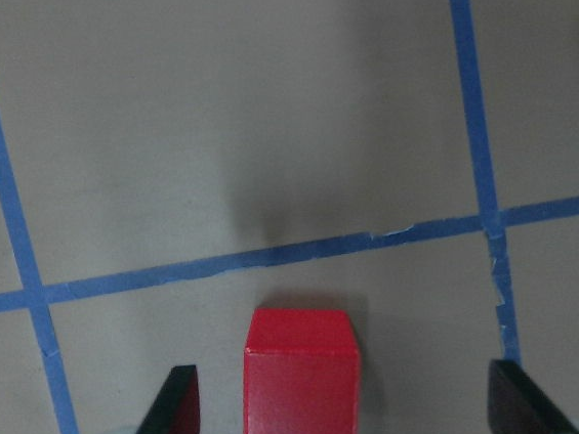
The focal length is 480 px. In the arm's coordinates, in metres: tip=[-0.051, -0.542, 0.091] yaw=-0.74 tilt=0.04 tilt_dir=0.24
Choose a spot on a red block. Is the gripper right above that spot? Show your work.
Red block: at (301, 357)
Going straight down, the gripper lands at: (325, 300)
Error right in the image ≈ -0.012 m
Error up in the image ≈ -0.010 m
Image right, in the arm's axes = (cos(yaw), sin(yaw)) = (cos(-0.74), sin(-0.74)) = (0.738, -0.674)
Image up, in the arm's axes = (-sin(yaw), cos(yaw)) = (0.674, 0.738)
Move = error right × image right + error up × image up = -0.012 × (0.738, -0.674) + (-0.010) × (0.674, 0.738) = (-0.016, 0.001) m
Target = tip + move = (-0.051, -0.542) + (-0.016, 0.001) = (-0.067, -0.541) m
Length of the move = √((-0.016)² + 0.001²) = 0.016 m
Lined up (within 0.02 m)? 0.016 < 0.02, so yes
